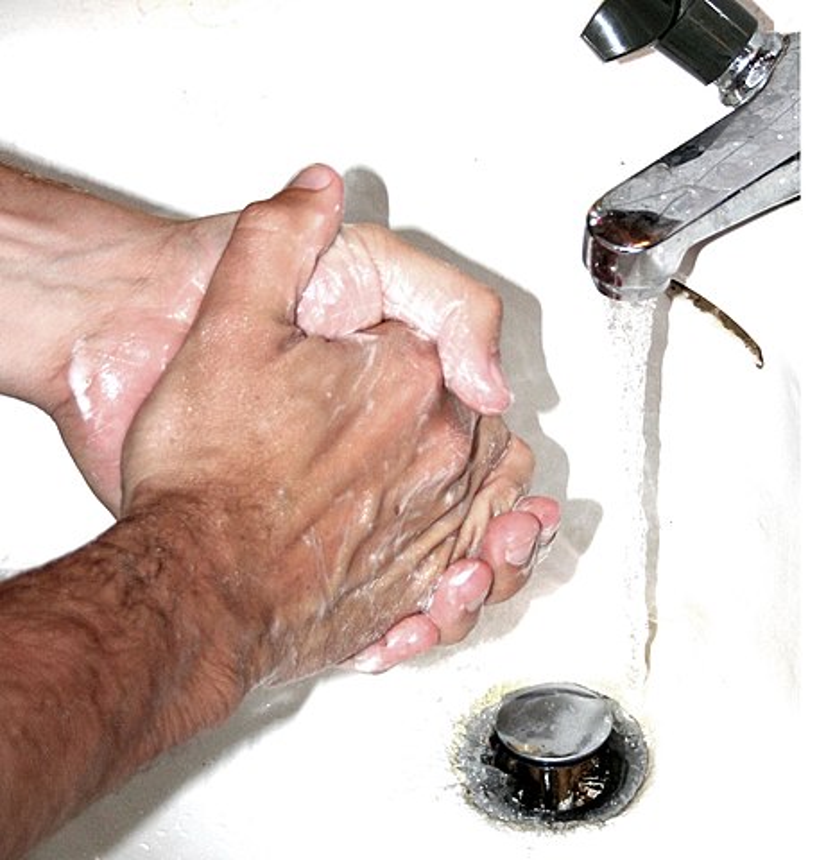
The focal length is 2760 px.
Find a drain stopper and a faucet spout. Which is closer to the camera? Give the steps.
Drain stopper: at (552, 756), depth ~ 97.6 cm
Faucet spout: at (703, 181), depth ~ 79.5 cm
Depths: 79.5 < 97.6
Answer: faucet spout
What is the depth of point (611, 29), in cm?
78.4
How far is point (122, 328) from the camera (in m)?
0.92
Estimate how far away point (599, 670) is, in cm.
100.4
